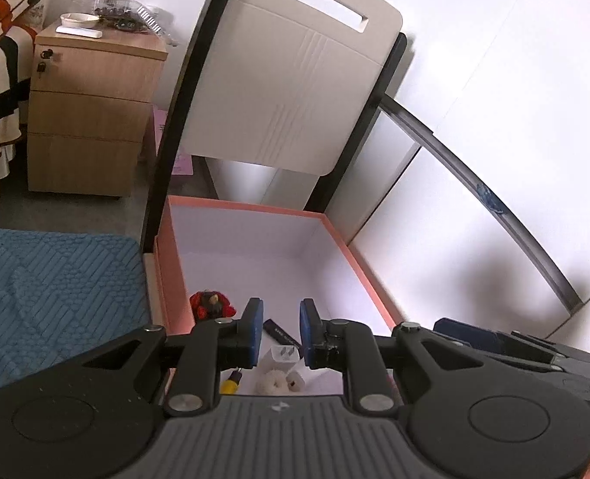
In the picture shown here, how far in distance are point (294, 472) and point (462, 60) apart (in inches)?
22.21

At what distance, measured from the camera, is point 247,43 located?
1.206 feet

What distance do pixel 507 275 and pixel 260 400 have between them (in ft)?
1.425

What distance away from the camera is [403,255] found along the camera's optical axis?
51.7 cm

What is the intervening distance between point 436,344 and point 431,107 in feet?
1.638

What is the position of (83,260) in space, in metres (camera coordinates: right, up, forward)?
(-0.325, -0.034, 0.421)

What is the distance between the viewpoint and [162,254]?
0.451 metres

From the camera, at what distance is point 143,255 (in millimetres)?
498

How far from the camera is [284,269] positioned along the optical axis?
2.044 ft

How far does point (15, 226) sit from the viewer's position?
743 mm

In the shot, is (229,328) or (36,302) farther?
(36,302)

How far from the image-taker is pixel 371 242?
1.867 ft

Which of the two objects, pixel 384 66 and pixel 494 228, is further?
pixel 384 66

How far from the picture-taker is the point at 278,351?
0.424 meters

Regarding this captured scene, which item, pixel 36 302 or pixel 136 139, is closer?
pixel 36 302

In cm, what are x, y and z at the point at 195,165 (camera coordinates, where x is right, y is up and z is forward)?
(-43.0, 32.0, 132.3)

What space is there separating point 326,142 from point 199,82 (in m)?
0.249

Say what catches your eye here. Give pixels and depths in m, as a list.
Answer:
- dark stick (281, 332): 0.492 m
- pink-rimmed box (335, 239): 0.582 m
- blue knit cloth (36, 297): 0.338 m
- wooden drawer cabinet (88, 115): 0.765 m
- white plug (283, 357): 0.419 m
- yellow-handled screwdriver (231, 381): 0.385 m
